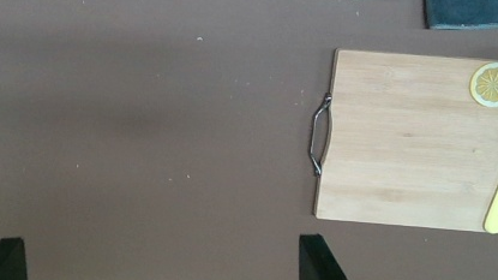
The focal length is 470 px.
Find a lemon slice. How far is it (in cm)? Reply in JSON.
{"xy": [495, 81], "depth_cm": 58.8}
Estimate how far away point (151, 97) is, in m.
0.628
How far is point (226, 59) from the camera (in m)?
0.613
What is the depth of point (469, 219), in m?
0.628
